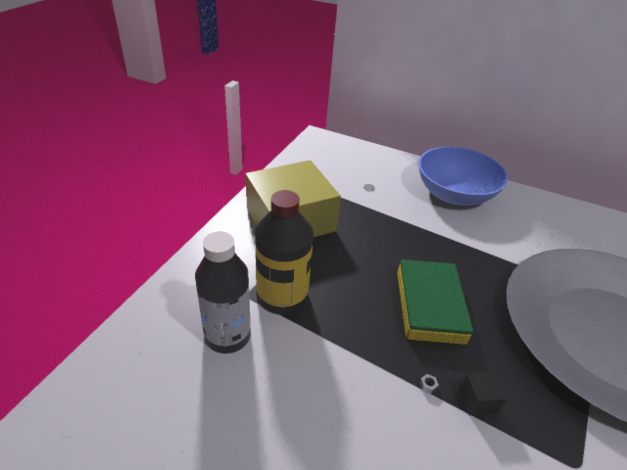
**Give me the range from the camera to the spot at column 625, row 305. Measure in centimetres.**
It's roughly 59.6 centimetres from the lens.

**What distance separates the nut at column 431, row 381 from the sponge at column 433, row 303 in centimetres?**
About 9.4 centimetres, straight-line.

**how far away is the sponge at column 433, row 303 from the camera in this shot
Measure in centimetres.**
I'd say 54.7 centimetres.

